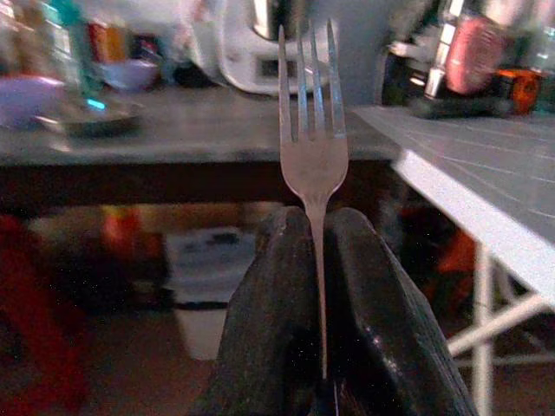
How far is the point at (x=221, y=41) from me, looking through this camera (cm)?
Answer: 80.5 cm
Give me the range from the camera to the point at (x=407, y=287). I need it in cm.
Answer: 6.6 cm
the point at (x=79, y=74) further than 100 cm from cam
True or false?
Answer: False
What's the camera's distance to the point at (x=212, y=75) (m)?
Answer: 0.979 m
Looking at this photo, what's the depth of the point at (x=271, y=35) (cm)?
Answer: 80.3 cm
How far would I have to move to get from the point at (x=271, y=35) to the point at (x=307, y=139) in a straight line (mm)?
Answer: 779 mm
